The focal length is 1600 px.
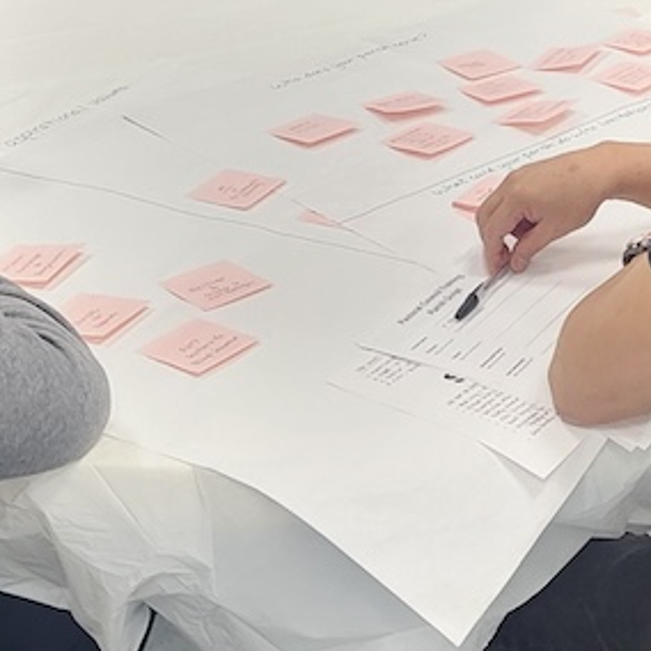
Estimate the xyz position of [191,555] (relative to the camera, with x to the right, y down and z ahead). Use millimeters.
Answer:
(-99, 170, 1193)

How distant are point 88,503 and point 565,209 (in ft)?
1.66

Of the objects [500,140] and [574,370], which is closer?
[574,370]

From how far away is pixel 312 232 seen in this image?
1492 millimetres

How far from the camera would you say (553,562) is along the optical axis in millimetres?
1289

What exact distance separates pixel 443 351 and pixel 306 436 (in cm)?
16

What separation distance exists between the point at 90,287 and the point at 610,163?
48 cm

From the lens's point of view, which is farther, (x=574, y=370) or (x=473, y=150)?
(x=473, y=150)

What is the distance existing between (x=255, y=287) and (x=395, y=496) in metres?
0.31

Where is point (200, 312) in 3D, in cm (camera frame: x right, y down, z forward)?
(-11, -1, 137)

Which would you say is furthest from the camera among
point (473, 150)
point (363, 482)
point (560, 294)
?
point (473, 150)

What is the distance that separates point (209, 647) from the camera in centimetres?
128

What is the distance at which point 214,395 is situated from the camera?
4.14 ft

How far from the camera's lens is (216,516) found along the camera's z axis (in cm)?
118

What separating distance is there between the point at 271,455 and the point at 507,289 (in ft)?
1.03

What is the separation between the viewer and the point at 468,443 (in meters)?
1.20

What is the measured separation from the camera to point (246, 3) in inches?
82.8

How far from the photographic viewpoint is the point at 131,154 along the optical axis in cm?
166

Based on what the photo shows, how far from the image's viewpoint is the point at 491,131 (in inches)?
66.4

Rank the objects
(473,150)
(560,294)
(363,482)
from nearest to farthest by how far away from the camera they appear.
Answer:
(363,482)
(560,294)
(473,150)

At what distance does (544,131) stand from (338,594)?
0.68m

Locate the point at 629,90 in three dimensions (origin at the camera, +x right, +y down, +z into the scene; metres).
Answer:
(0.34, -0.26, 1.78)

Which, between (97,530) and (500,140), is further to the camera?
(500,140)
